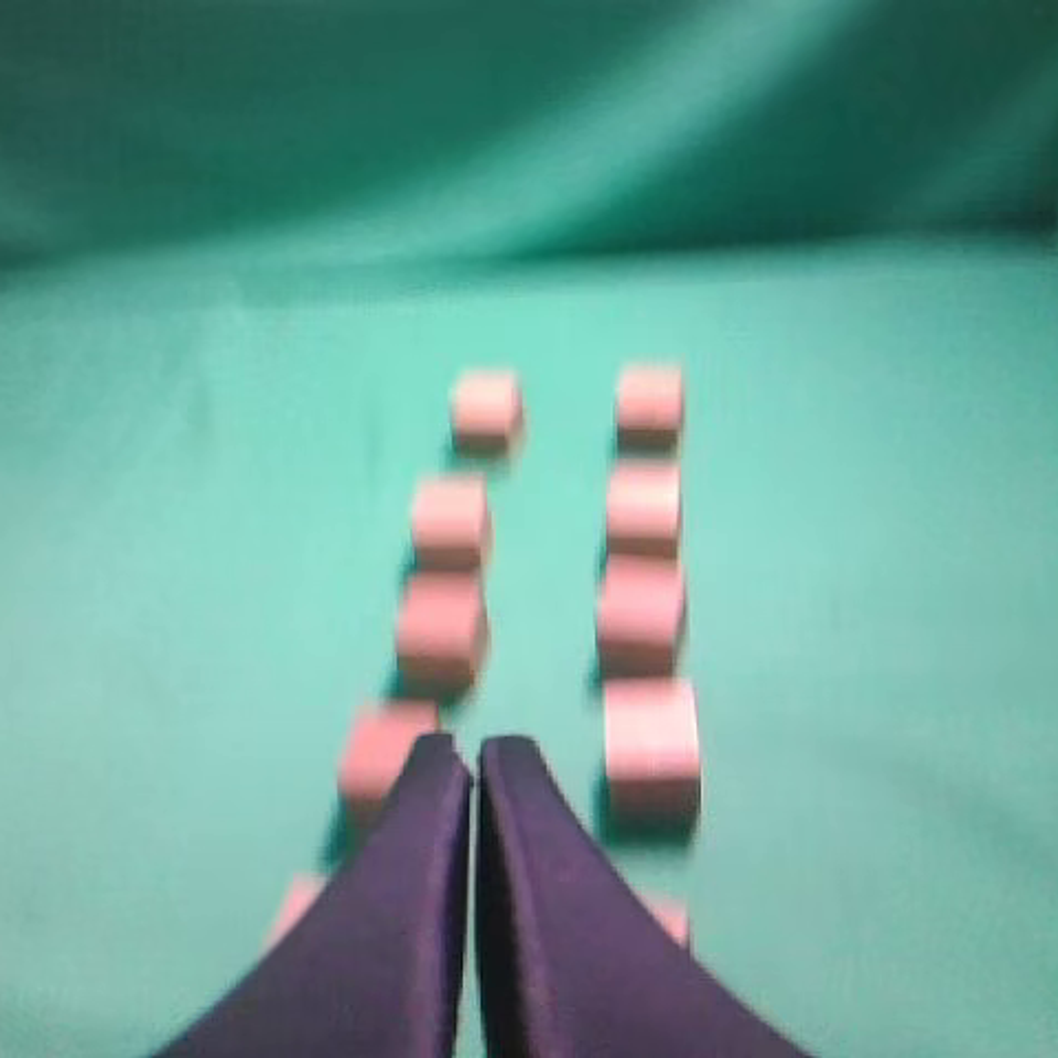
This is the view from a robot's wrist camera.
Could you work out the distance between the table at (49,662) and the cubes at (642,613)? I'd say 0.242 m.
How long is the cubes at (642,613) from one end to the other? Around 0.043 m long.
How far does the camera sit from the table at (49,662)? About 0.446 m from the camera.
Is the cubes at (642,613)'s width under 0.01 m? no
